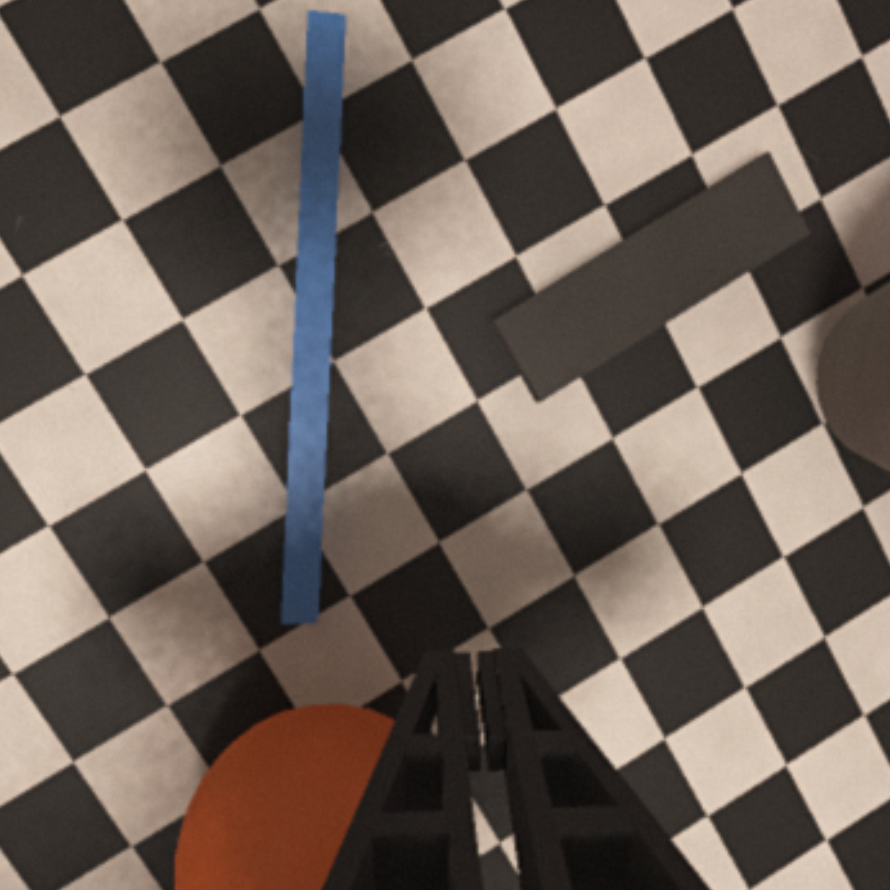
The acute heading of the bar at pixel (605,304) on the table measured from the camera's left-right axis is 31°.
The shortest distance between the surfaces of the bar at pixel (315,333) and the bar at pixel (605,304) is 1.6 inches.
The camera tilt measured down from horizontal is 79°.
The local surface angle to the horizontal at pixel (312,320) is 0°.
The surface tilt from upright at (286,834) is 52°.
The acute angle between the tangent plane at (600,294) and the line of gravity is 90°.
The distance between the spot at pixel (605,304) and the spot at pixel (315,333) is 3.0 inches.
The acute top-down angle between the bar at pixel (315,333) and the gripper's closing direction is 85°.
